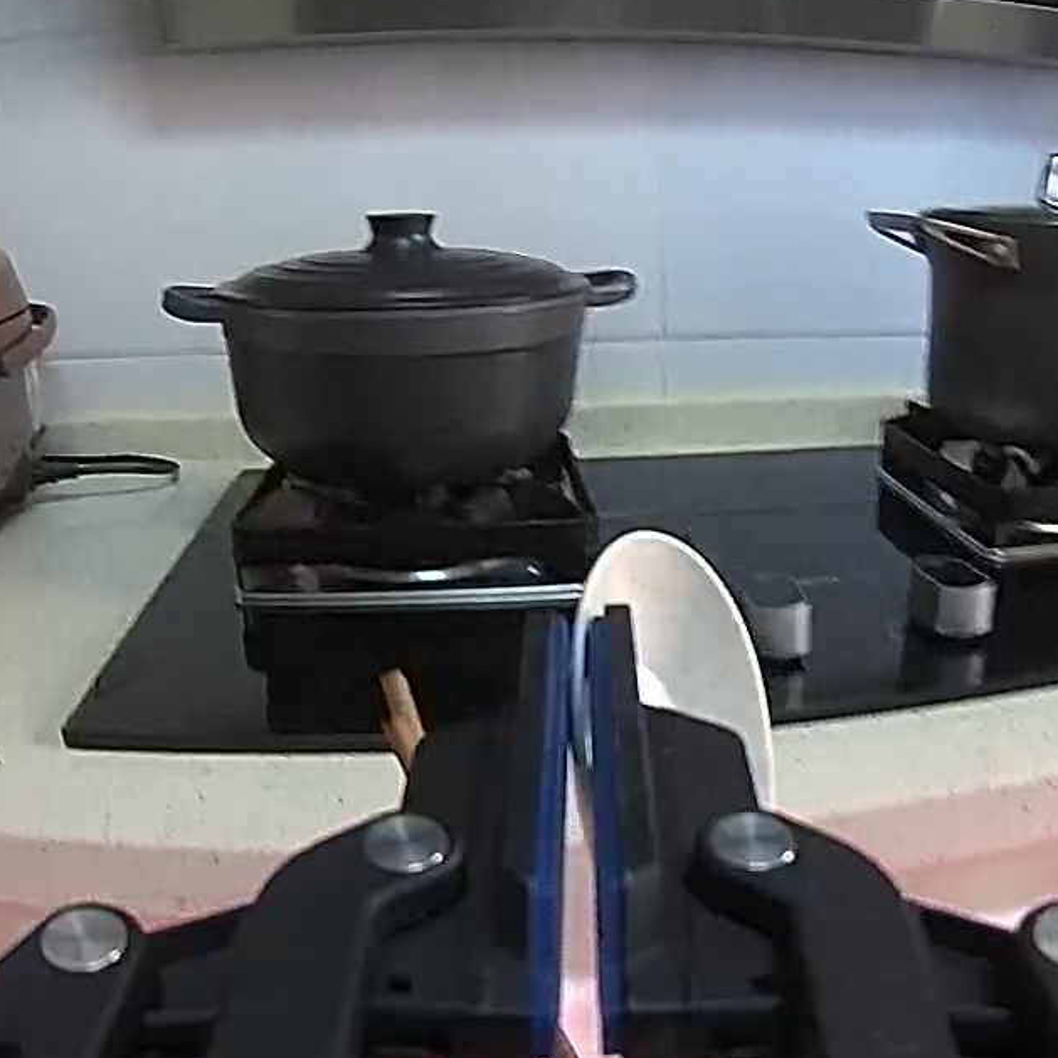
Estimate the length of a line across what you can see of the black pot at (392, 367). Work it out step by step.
Actual size ~ 26.9 cm
Edge pixels: (239, 416), (631, 275)
Size in the image = sqrt((631 - 239)**2 + (416 - 275)**2) = 417 px
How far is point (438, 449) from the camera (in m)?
0.591
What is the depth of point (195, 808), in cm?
38.7
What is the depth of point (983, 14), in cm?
83.8
